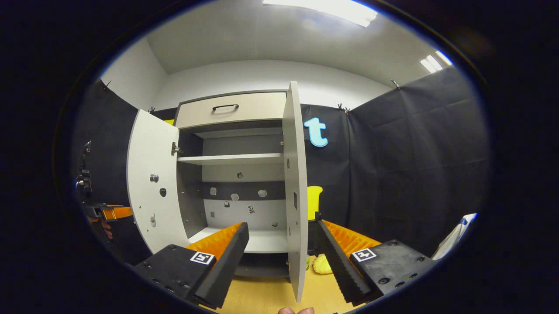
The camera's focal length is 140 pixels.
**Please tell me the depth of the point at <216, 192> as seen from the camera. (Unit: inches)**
Roughly 27.7 in.

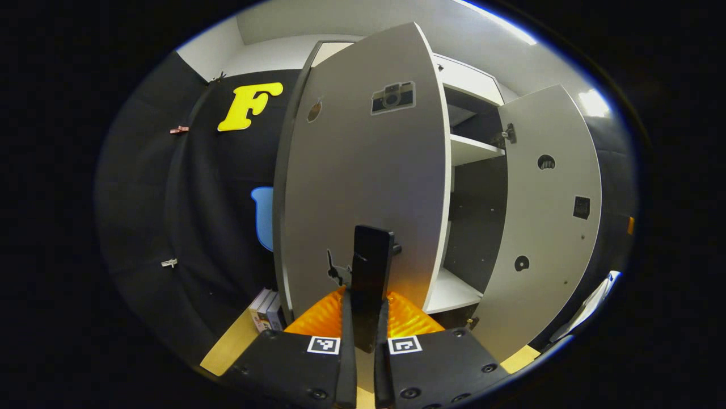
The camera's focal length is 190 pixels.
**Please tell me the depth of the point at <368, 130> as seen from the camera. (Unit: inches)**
Roughly 6.2 in.

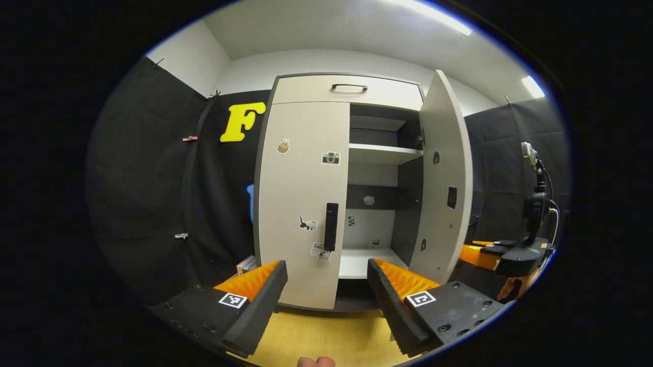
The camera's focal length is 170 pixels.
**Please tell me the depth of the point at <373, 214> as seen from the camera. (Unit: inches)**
Roughly 28.7 in.

